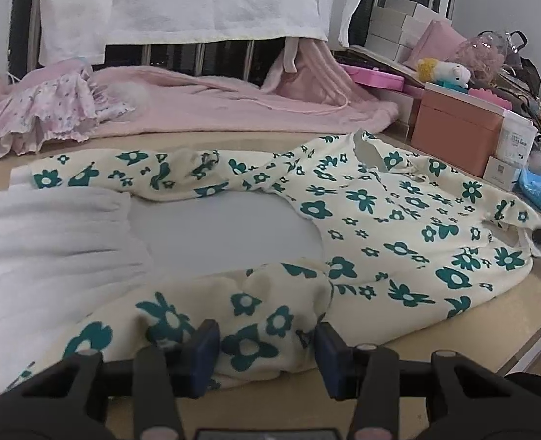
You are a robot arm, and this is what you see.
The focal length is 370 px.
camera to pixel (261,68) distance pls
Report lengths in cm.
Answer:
Around 91.9 cm.
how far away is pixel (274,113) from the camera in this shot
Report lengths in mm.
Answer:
Around 732 mm.
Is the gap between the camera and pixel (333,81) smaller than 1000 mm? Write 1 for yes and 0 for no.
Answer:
1
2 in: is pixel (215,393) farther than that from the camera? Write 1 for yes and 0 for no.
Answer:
1
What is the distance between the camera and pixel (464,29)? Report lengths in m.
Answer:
Around 1.137 m.
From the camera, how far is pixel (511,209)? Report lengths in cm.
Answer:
Around 36.3 cm.
